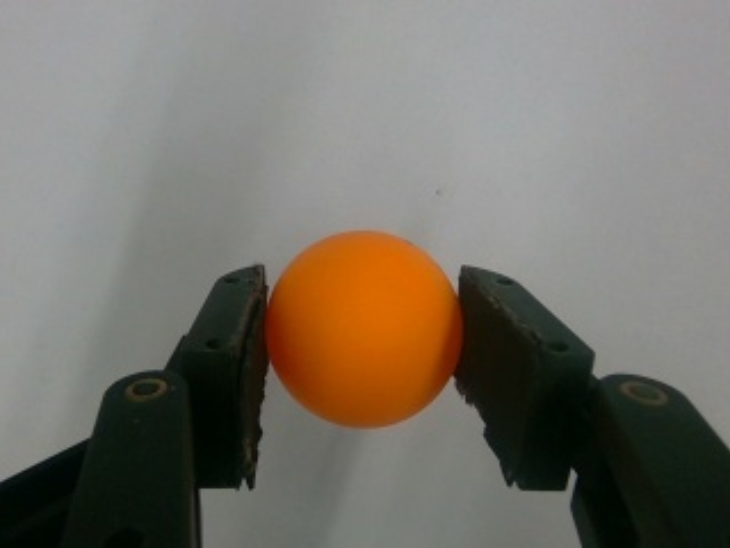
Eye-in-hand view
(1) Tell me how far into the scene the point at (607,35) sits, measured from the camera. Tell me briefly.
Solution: Depth: 17.7 centimeters.
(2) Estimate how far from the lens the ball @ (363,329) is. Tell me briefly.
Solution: I'd say 7.9 centimeters.
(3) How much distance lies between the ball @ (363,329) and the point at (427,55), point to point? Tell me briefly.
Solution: It comes to 13.5 centimeters.
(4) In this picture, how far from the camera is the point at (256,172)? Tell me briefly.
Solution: I'd say 18.0 centimeters.
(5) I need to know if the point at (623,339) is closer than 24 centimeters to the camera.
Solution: yes
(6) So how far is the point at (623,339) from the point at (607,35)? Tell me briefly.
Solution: Around 10.3 centimeters.
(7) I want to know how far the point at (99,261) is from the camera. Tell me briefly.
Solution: Roughly 18.1 centimeters.
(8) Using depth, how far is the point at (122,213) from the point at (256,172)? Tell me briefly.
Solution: It's about 5.5 centimeters.
